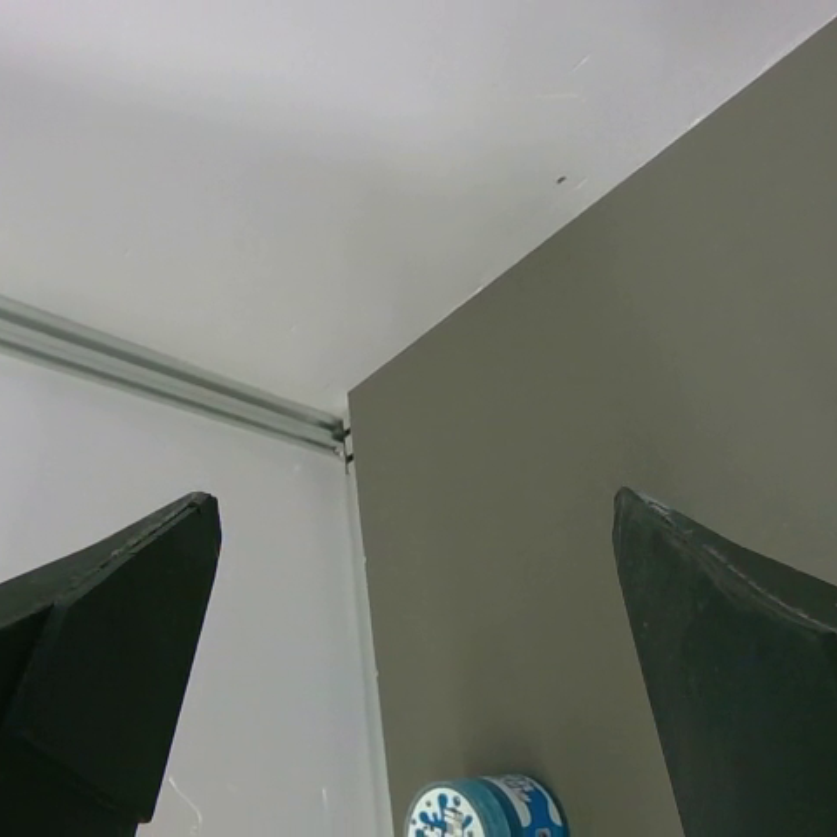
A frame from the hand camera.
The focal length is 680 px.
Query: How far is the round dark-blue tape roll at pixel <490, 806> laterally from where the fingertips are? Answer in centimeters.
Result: 4.3 centimeters right
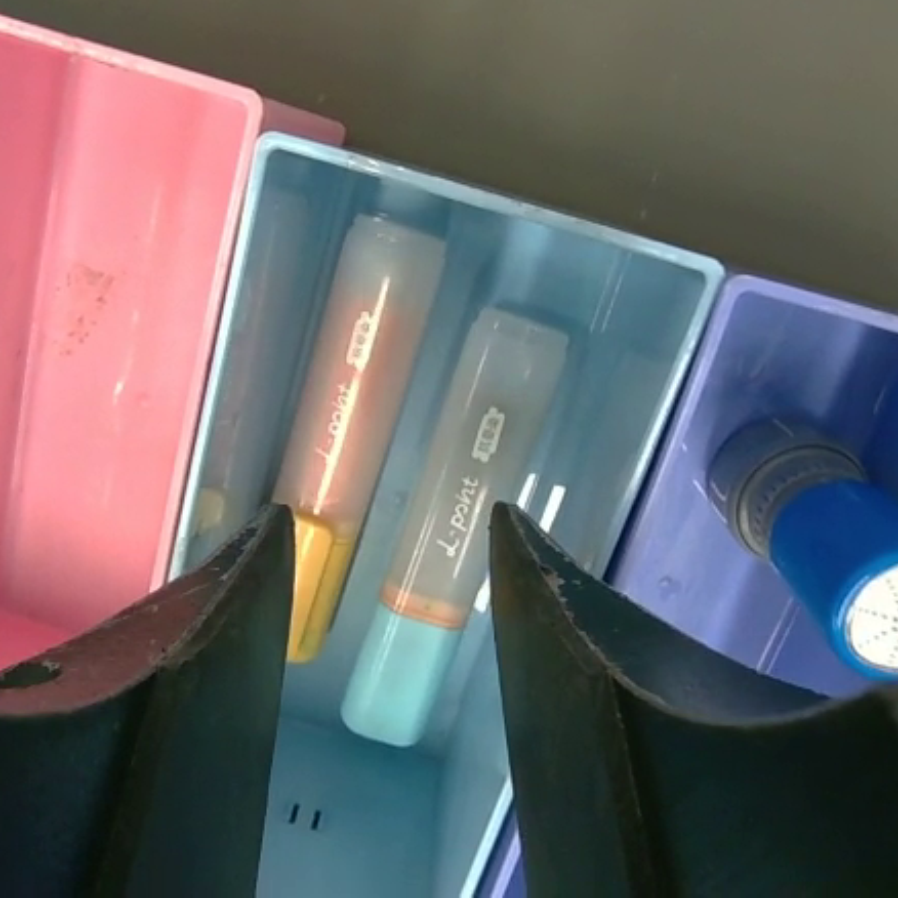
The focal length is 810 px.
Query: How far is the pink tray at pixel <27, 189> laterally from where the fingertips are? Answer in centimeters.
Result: 8.7 centimeters left
